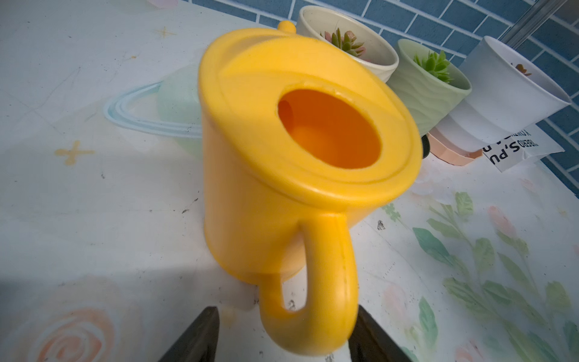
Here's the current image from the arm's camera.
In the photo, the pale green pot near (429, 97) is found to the right of the gripper.
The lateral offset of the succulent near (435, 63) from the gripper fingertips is 176mm to the right.
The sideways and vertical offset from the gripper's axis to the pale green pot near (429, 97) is 163mm to the right and 76mm up.
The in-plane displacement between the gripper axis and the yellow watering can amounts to 0mm to the right and 58mm up.
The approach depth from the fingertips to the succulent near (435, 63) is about 210mm.
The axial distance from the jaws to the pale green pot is 184mm.
